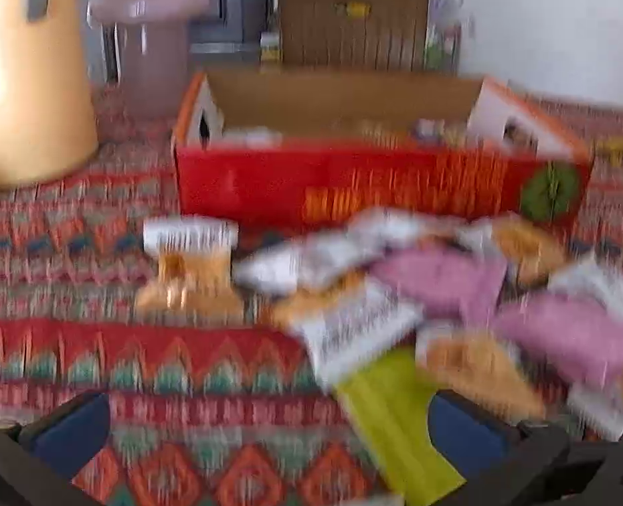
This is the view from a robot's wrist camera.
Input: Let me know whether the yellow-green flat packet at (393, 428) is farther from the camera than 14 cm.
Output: Yes
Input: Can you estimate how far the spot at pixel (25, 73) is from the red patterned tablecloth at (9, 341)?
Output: Approximately 25.3 cm
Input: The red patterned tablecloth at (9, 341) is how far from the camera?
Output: Approximately 25.2 cm
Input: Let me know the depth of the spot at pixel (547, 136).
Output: Approximately 41.6 cm
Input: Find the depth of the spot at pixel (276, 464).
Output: Approximately 20.5 cm
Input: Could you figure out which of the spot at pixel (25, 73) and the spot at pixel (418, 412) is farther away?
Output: The spot at pixel (25, 73)
